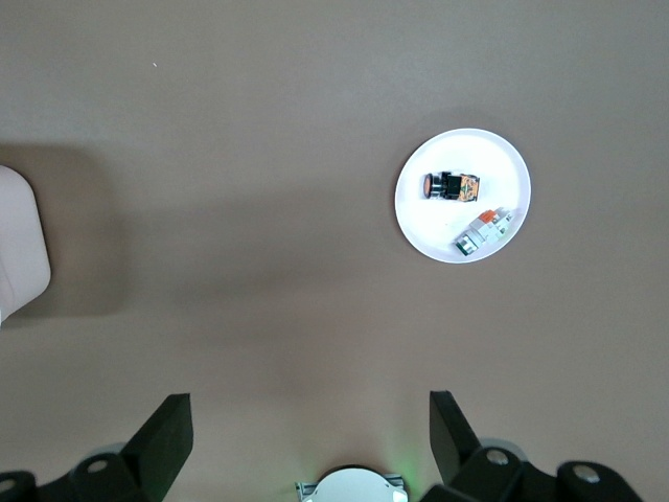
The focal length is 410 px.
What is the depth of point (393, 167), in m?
0.559
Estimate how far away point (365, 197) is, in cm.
57.0
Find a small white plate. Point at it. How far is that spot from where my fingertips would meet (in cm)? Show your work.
Where the fingertips would meet: pixel (310, 400), depth: about 16.4 cm
Small white plate: pixel (431, 224), depth: about 57.5 cm
Forward = object depth - fingertip depth = 57.5 - 16.4 = 41.1 cm
Right of the fingertips: about 14.5 cm
Down from the fingertips: about -10.0 cm
Distance = sqrt(forward^2 + right^2 + down^2) = sqrt(41.1^2 + 14.5^2 + (-10.0)^2) = 44.7 cm
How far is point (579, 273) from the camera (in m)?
0.599
